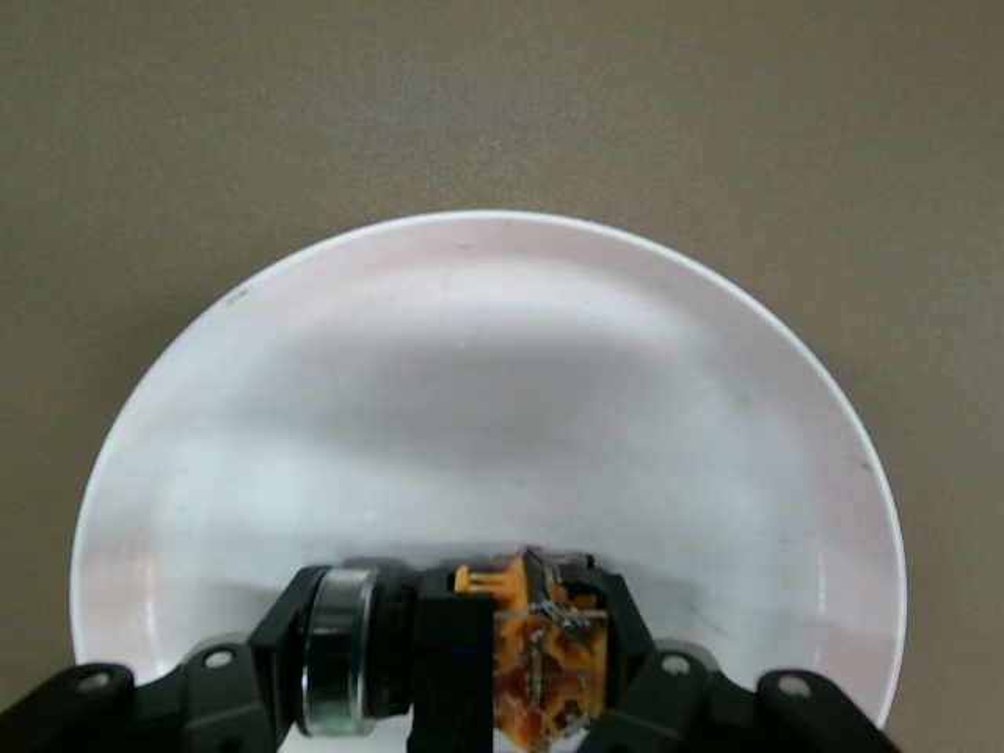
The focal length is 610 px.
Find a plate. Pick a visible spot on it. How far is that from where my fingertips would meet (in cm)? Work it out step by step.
Where the fingertips would meet: at (465, 600), depth ≈ 16.4 cm
Plate: at (430, 388), depth ≈ 14.3 cm
Forward = object depth - fingertip depth = 14.3 - 16.4 = -2.1 cm
Right of the fingertips ≈ -0.7 cm
Down from the fingertips ≈ -5.8 cm
Distance = √(forward² + right² + down²) = √((-2.1)² + (-0.7)² + (-5.8)²) = 6.2 cm
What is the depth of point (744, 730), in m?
0.101
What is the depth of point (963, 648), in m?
0.157
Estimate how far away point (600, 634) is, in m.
0.128
